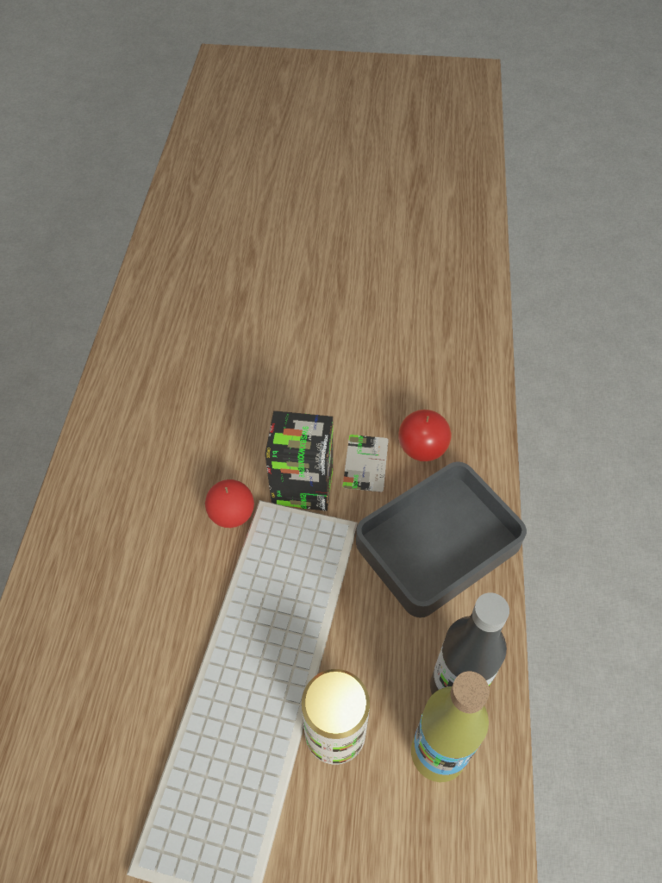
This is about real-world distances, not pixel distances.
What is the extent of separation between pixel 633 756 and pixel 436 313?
1014 millimetres

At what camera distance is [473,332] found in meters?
1.162

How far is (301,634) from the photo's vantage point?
0.883 meters

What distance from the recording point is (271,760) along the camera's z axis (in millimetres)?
803

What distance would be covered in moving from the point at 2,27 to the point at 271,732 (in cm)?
331.3

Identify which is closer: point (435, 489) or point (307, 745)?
point (307, 745)

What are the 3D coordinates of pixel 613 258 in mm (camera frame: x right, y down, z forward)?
(870, -564, 2360)

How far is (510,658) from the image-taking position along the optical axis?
88.1cm

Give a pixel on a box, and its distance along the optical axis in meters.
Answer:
[300,460], 0.894 meters

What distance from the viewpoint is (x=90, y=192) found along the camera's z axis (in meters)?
2.538

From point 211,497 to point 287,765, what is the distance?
0.321m

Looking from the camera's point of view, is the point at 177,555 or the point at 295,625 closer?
the point at 295,625

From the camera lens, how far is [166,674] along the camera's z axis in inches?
34.29

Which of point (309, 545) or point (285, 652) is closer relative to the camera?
point (285, 652)

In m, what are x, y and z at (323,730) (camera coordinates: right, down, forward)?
(-0.007, 0.272, 0.719)

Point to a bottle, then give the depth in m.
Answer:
(473,643), 0.708 m

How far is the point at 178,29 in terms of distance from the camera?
3114mm

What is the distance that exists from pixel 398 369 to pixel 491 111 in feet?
2.224

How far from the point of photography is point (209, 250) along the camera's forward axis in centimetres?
126.4
